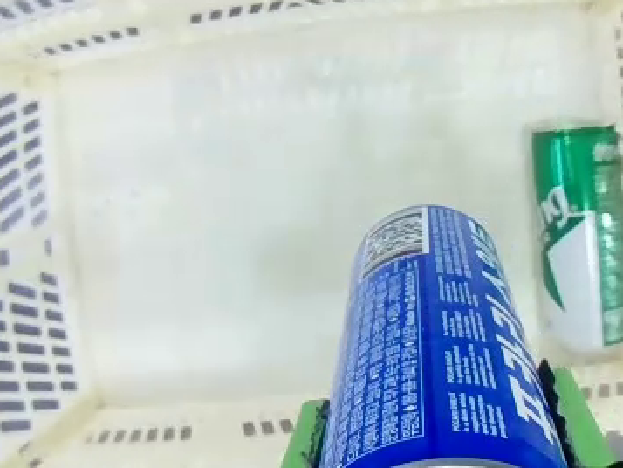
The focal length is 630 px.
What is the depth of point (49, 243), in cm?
36.9
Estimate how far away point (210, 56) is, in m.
0.378
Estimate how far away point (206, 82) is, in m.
0.381
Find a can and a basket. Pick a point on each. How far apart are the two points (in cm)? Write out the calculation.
Can: at (576, 163), depth: about 34.2 cm
Basket: at (133, 124), depth: about 38.4 cm
Gap in the image plane: about 27.6 cm
Depth gap = 38.4 - 34.2 = 4.2 cm
Total distance = sqrt(gap in the image plane^2 + depth gap^2) = sqrt(27.6^2 + 4.2^2) = 27.9 cm
